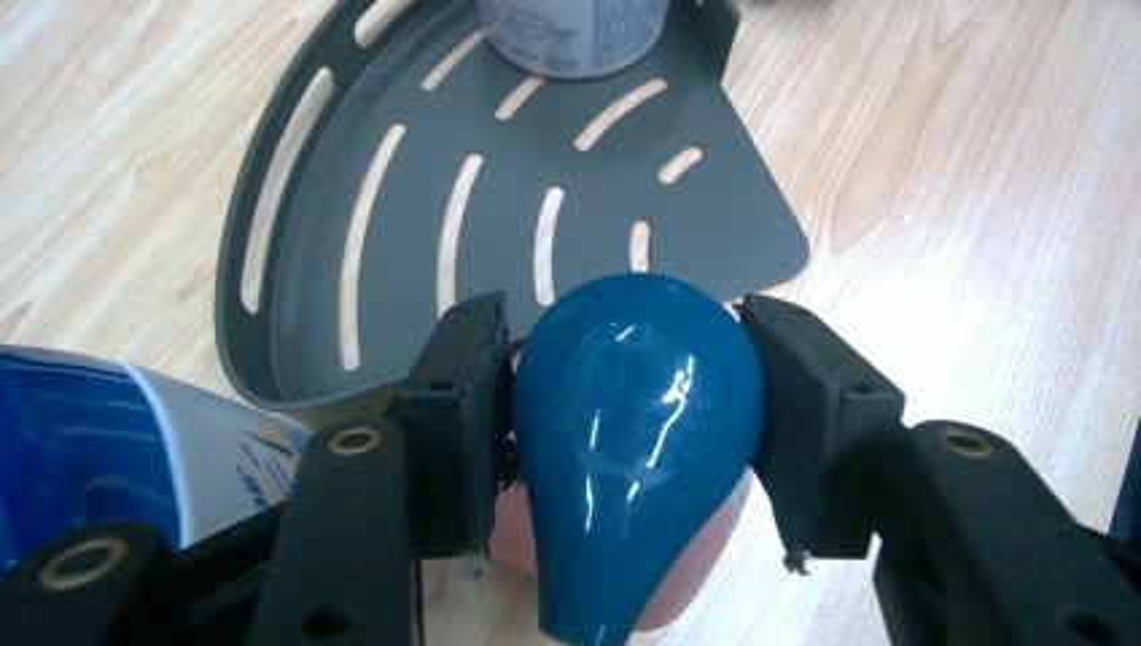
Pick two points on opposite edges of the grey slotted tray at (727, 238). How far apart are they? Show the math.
True size ≈ 21.9 cm
Edge pixels: (224, 246), (724, 95)
Size in pixels = sqrt((724 - 224)^2 + (246 - 95)^2) = 522 px
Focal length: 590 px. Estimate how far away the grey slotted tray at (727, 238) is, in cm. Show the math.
Distance from the camera = focal length * true size / size in pixels = 590 * 21.9 / 522 = 24.8 cm
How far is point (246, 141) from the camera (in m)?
0.267
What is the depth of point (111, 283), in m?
0.244
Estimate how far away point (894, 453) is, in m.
0.074
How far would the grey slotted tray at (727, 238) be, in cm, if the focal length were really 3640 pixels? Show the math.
Distance from the camera = focal length * true size / size in pixels = 3640 * 21.9 / 522 = 152.7 cm
